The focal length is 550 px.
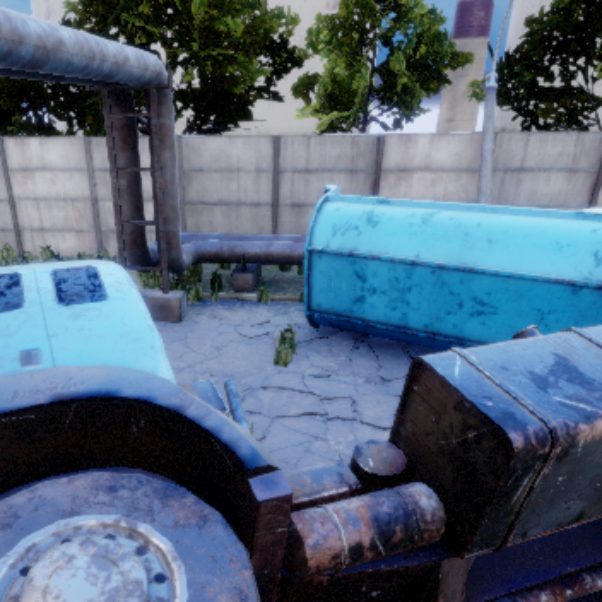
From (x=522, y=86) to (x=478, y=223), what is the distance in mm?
14995

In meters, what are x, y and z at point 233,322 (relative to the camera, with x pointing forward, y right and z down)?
(12.68, -1.62, 0.56)

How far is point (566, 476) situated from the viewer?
2.87 metres

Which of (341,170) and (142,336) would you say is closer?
(142,336)

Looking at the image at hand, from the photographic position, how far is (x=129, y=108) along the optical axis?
39.6ft

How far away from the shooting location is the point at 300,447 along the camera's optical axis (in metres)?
7.72

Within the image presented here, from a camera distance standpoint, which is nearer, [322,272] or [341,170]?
[322,272]

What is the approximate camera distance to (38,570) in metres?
1.76

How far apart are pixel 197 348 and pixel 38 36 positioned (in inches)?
240

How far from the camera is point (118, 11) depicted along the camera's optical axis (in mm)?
16522

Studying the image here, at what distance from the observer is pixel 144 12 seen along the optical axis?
1700 centimetres

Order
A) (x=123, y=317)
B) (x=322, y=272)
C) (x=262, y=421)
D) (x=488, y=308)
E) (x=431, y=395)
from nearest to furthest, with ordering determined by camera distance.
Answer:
(x=431, y=395)
(x=123, y=317)
(x=262, y=421)
(x=488, y=308)
(x=322, y=272)

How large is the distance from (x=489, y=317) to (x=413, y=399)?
7.01 metres

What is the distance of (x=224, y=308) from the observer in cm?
1361

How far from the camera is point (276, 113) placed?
3164 inches

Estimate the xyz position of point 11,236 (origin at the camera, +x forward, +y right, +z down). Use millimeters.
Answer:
(18088, -9890, -2124)

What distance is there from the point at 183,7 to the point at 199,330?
10.2 metres

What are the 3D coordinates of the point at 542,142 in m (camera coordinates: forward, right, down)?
(16.54, 6.27, -3.97)

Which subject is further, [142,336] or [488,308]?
[488,308]

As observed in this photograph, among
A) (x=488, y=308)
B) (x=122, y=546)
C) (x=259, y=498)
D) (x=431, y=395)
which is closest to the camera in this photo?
(x=122, y=546)

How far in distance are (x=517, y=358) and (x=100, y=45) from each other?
784cm

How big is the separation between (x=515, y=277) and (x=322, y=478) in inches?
288

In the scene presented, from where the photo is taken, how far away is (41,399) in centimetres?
248
